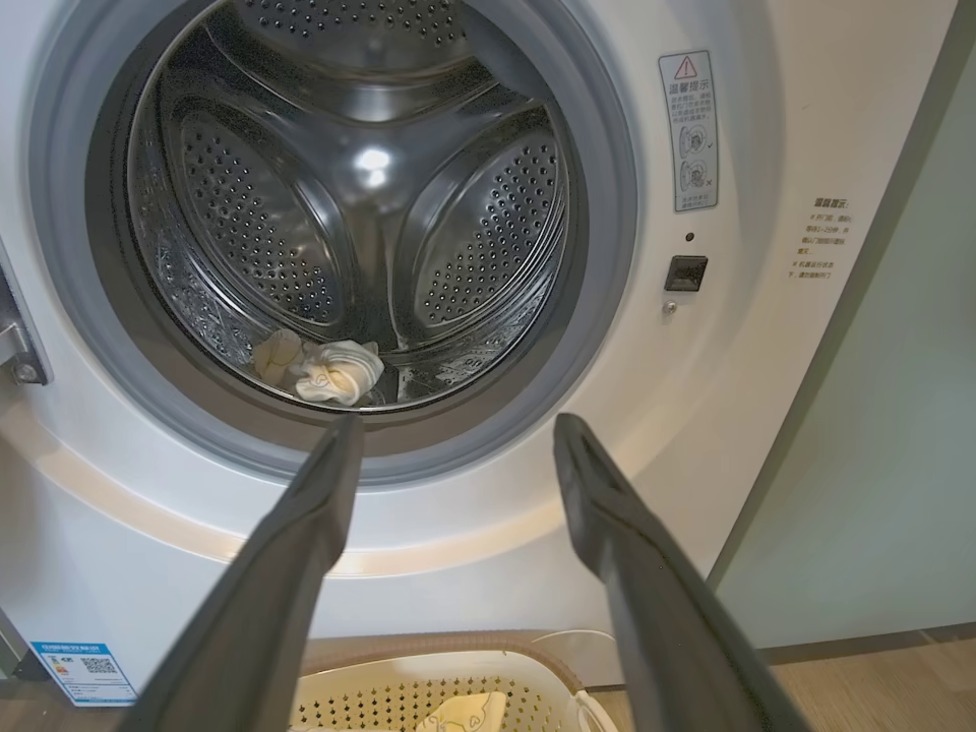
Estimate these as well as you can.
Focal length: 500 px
What's the smaller pale cloth seen at [341, 369]'s width? Reply in plain English.
It measures about 69 mm.
Which is nearer in depth, the warning sticker seen at [684, 67] or the small black latch seen at [684, 278]? Reply in plain English.
Should be the warning sticker.
